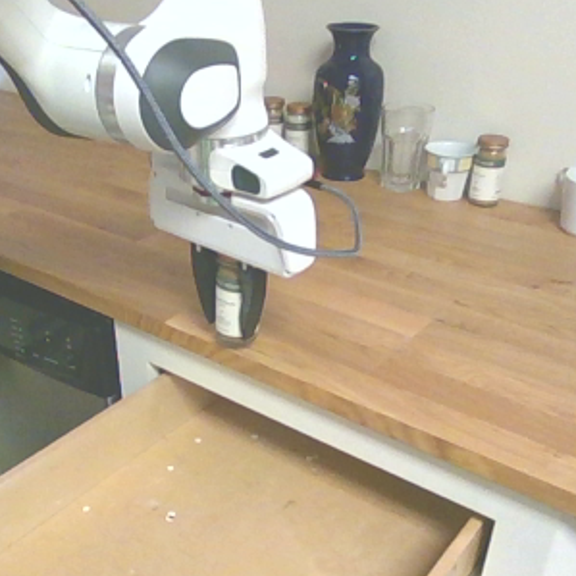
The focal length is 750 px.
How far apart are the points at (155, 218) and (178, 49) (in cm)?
25.3
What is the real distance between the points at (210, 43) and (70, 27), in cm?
12.0
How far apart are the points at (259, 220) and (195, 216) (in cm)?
8.5
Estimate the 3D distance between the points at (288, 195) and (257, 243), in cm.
5.5
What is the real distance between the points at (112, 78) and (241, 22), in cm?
12.4
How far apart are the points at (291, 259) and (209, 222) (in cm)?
10.5
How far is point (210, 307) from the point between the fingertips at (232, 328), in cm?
3.3
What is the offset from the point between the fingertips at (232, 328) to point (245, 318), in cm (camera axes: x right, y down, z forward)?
1.3, -0.8, -4.2
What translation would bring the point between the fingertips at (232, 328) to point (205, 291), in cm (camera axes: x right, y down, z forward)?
-2.9, -3.8, -1.3
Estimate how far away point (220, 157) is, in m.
0.659
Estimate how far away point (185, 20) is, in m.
0.579
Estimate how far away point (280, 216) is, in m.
0.656
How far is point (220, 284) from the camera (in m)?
0.805
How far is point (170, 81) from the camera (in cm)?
55.5
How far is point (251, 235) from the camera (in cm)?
70.0
